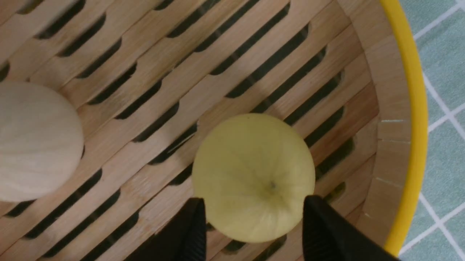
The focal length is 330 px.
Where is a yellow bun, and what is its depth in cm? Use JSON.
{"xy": [254, 169], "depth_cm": 14.0}
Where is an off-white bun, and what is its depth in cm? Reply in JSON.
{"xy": [41, 129], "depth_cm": 14.7}
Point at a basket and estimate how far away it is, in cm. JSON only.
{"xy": [160, 65], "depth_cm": 17.5}
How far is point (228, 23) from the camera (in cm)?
17.5
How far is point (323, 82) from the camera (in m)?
0.173
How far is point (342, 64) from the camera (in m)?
0.172
